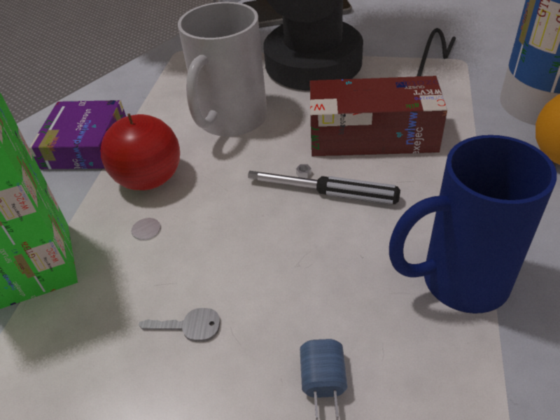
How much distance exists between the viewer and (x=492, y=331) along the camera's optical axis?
1.247ft

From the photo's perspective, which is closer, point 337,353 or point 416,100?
point 337,353

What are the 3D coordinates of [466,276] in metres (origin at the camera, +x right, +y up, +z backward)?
(0.128, -0.046, -0.365)

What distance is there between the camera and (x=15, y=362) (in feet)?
1.272

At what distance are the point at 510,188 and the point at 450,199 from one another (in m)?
0.065

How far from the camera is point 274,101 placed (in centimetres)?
59.9

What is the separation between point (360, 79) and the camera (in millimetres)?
527

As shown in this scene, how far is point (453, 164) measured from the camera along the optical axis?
357 mm

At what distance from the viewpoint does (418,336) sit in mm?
381

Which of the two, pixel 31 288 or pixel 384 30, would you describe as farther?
pixel 384 30

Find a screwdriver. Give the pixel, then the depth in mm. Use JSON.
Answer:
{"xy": [337, 187], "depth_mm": 473}

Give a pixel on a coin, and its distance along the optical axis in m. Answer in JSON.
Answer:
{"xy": [145, 229], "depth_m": 0.470}

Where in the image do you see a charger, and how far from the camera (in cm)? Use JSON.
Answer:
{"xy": [323, 370], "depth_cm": 34.6}

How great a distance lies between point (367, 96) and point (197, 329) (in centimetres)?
26.8

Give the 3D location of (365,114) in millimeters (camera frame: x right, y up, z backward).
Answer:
(79, 88, -490)

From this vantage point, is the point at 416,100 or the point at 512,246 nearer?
the point at 512,246

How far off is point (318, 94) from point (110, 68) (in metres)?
1.892

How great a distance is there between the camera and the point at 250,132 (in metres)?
0.562

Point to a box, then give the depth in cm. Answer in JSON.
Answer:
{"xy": [376, 116], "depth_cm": 49.1}

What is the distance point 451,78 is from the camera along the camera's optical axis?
610mm

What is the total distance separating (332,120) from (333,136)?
0.062ft
